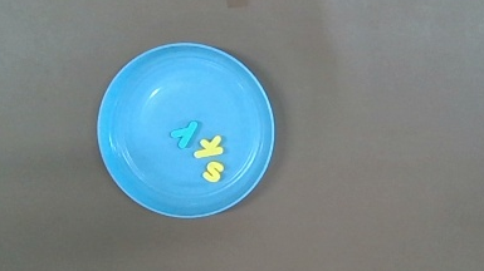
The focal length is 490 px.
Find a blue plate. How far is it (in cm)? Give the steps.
Pixel: (184, 97)
Opposite edges: (98, 131), (273, 131)
Span in pixels = 273 − 98 = 175 px
Physical span ≈ 19.5 cm
Distance from the camera = focal length × physical span ÷ span in pixels = 490 × 19.5 ÷ 175 = 54.6 cm
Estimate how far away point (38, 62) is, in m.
0.56
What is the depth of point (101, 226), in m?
0.58
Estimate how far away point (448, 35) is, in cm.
56.5
